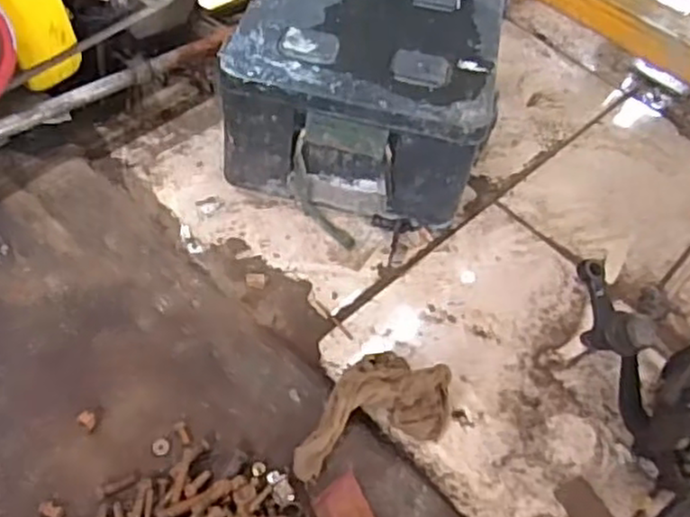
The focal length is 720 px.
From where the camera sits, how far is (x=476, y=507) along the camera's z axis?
86.7 cm

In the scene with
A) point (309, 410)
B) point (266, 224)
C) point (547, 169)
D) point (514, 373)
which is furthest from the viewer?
point (547, 169)

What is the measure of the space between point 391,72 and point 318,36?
12.0 centimetres

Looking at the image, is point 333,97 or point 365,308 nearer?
point 333,97

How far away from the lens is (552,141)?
4.052 feet

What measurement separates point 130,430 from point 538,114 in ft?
2.811

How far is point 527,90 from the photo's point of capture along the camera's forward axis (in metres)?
1.313

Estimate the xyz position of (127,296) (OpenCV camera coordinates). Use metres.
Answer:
(-0.287, 0.048, 0.946)

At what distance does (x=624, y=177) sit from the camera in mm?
1173

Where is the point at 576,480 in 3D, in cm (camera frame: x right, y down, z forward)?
(27.4, 26.0, 89.7)

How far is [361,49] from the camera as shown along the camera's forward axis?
983 millimetres

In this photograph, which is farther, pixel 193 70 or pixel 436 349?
pixel 193 70

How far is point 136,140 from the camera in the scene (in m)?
1.137

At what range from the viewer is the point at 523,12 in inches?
56.60

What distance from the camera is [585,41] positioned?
140.1cm

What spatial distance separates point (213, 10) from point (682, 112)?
88.3cm

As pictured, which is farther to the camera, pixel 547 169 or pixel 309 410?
pixel 547 169

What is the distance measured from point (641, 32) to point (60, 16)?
3.035ft

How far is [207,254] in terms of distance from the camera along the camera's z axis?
1.028 meters

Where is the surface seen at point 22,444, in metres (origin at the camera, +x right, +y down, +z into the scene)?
(-0.375, 0.213, 0.847)

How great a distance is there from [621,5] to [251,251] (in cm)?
75.3

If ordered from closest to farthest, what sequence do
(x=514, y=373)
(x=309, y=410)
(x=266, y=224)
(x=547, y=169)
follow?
(x=309, y=410) < (x=514, y=373) < (x=266, y=224) < (x=547, y=169)

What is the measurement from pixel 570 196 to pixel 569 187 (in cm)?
1.8
